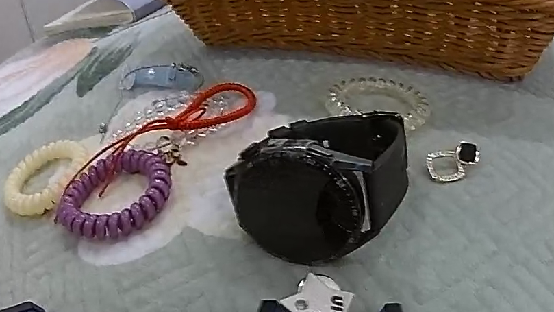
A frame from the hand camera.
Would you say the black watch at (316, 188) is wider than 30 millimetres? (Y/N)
Y

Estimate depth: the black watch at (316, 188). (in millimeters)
130 millimetres

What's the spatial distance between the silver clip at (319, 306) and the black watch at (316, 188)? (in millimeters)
36 millimetres

